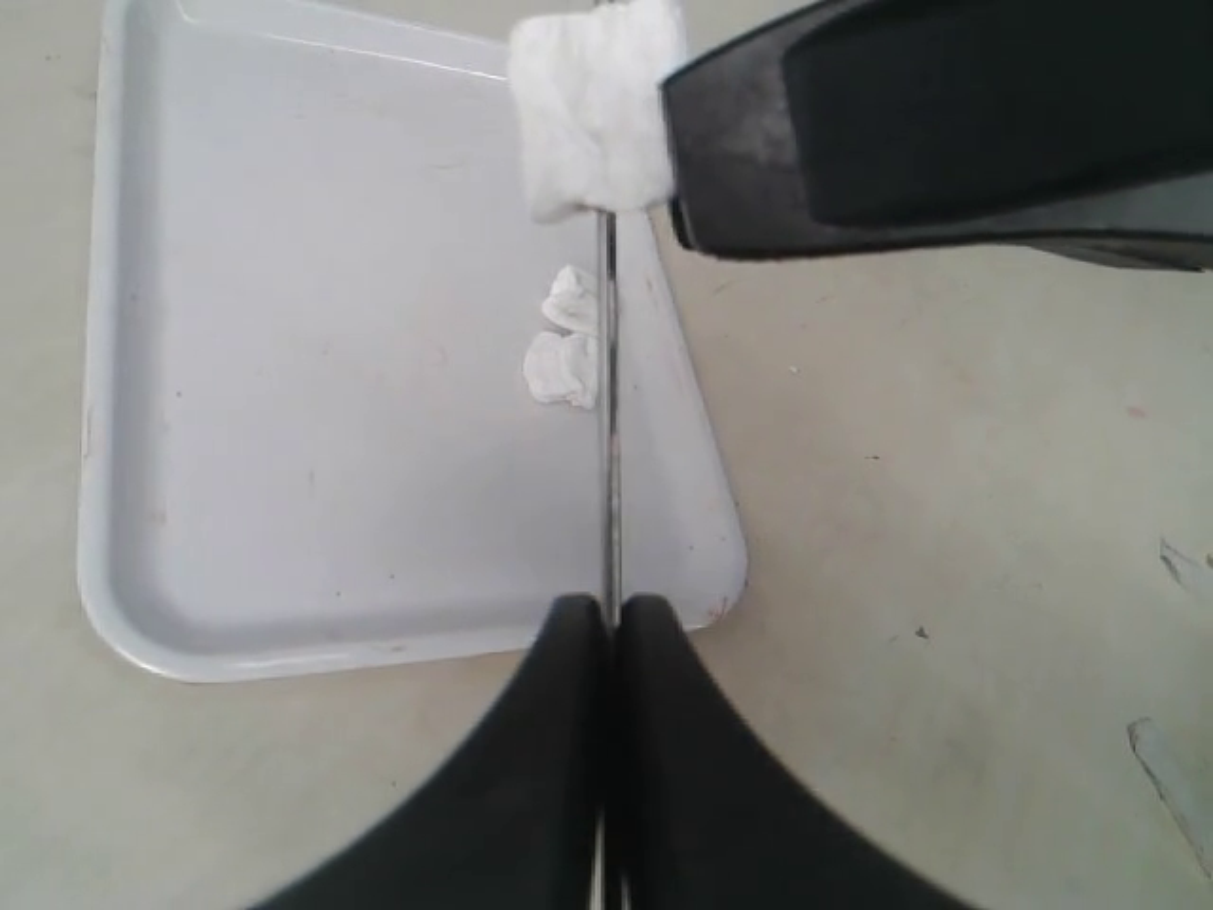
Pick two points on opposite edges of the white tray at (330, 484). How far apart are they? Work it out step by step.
Real size ≈ 13.4 cm
Edge pixels: (90, 340), (527, 340)
Size in the image = 527 - 90 = 437 px
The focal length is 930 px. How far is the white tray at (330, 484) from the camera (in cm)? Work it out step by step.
Depth = focal length · real size / size in the image = 930 · 13.4 / 437 = 28.5 cm
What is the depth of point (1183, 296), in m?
0.56
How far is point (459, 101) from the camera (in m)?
0.38
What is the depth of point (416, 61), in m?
0.38
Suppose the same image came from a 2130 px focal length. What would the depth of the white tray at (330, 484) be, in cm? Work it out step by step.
Depth = focal length · real size / size in the image = 2130 · 13.4 / 437 = 65.3 cm
